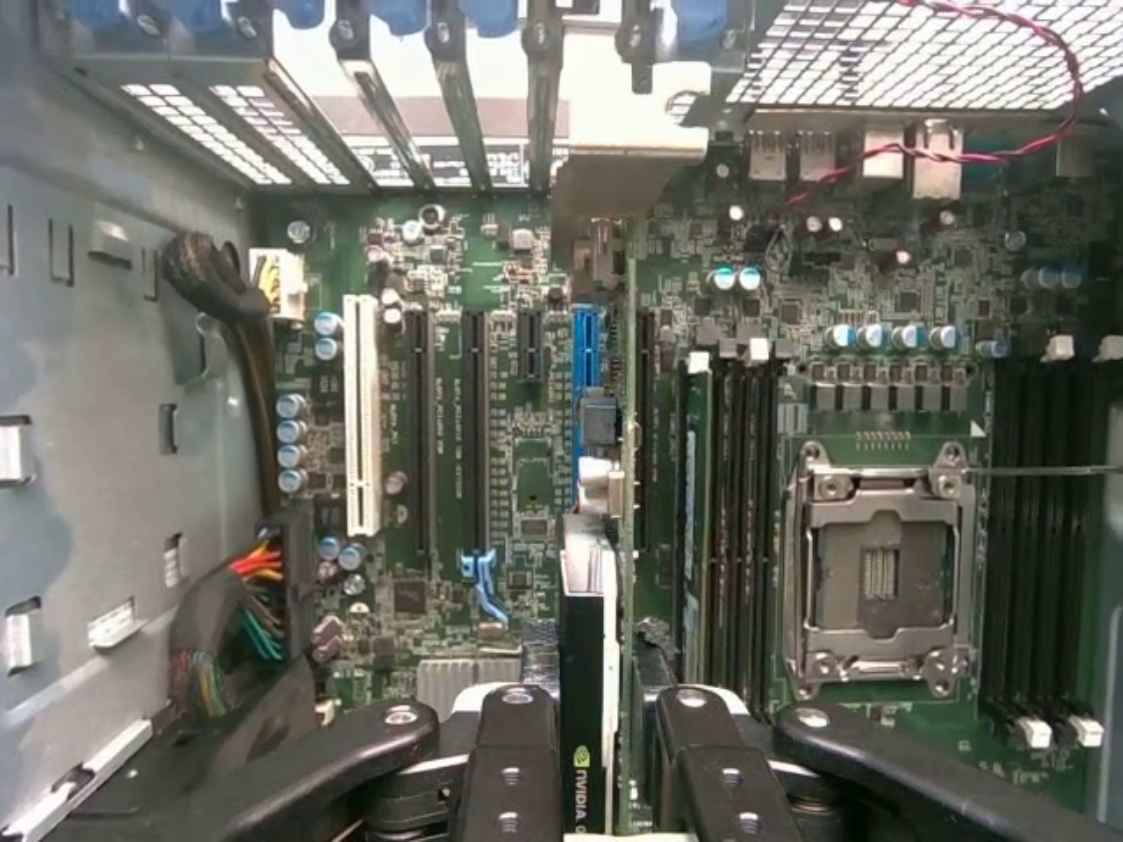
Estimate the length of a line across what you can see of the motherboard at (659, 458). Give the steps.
Actual size ≈ 31.6 cm
Opposite edges: (277, 430), (1096, 490)
Size in the image = √((1096 − 277)² + (490 − 430)²) = 821 px
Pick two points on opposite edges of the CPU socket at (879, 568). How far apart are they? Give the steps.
Actual size ≈ 8.3 cm
Opposite edges: (879, 469), (879, 679)
Size in the image = 679 − 469 = 210 px
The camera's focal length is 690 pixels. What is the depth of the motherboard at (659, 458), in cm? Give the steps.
Distance = focal length × actual size / size in the image = 690 × 31.6 / 821 = 26.6 cm
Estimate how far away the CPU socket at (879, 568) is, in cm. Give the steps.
Distance = focal length × actual size / size in the image = 690 × 8.3 / 210 = 27.3 cm
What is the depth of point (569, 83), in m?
0.159
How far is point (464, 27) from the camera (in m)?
0.142
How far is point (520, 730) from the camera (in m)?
0.097
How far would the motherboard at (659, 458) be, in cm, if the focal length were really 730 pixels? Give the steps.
Distance = focal length × actual size / size in the image = 730 × 31.6 / 821 = 28.1 cm
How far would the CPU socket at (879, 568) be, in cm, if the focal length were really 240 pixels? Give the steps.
Distance = focal length × actual size / size in the image = 240 × 8.3 / 210 = 9.5 cm
